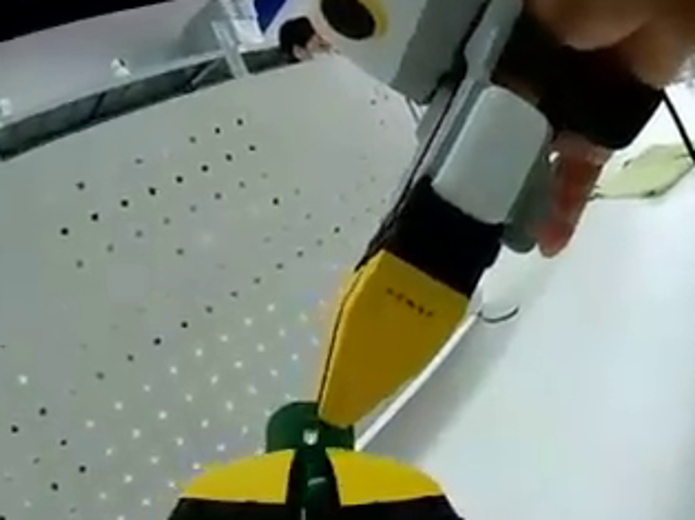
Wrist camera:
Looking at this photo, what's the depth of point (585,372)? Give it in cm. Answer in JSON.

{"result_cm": 39.5}

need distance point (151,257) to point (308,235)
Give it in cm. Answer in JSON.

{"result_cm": 15.3}

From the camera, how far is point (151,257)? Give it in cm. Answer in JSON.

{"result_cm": 32.9}

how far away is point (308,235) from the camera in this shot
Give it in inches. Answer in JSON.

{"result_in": 17.0}

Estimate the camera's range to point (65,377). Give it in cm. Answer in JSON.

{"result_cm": 27.5}

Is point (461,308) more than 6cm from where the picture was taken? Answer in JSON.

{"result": true}

